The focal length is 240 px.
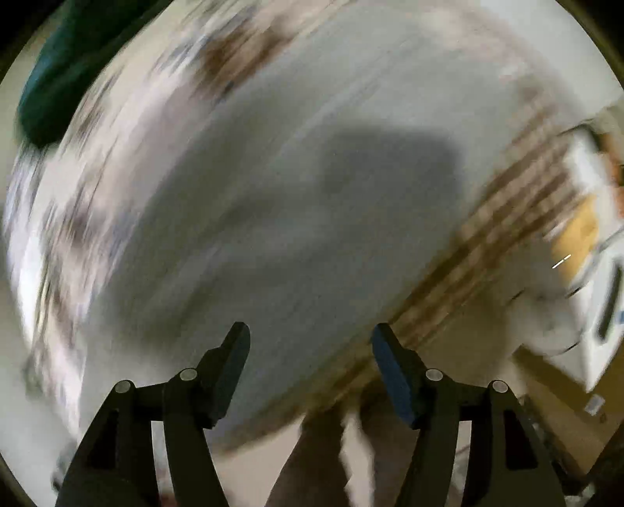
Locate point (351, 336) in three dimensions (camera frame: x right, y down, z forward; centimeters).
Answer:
(3.6, 5.7, 19.2)

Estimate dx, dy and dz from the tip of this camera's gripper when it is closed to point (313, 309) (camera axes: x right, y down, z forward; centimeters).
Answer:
(0.3, -0.3, 6.4)

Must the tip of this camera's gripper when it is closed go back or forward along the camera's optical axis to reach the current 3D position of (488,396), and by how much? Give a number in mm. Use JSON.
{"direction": "back", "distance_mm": 71}

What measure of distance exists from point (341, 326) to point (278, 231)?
92mm

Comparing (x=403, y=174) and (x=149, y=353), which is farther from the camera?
(x=149, y=353)

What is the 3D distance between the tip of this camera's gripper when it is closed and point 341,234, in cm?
8.4

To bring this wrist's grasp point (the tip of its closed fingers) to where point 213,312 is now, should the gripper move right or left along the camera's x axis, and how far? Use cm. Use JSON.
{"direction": "left", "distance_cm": 8.8}

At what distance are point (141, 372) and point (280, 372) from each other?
8.10 inches

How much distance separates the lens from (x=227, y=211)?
0.627 ft

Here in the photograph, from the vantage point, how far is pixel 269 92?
6.70 inches

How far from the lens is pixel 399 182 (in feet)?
0.55

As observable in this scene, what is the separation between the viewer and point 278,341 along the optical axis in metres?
0.20

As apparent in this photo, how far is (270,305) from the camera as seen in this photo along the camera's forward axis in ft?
0.65

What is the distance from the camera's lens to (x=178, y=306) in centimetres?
21.4

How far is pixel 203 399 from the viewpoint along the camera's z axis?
2.48 inches

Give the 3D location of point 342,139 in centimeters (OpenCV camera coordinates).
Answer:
(2.7, -10.1, 16.9)

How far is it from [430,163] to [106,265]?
1.201 feet

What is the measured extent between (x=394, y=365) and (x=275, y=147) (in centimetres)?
17.4

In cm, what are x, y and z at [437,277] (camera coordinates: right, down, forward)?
(10.3, 0.8, 17.3)

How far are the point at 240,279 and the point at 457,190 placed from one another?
7.70 inches

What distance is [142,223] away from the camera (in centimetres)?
20.7

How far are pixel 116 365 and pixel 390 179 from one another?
1.383 ft

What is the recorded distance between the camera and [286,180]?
0.592ft
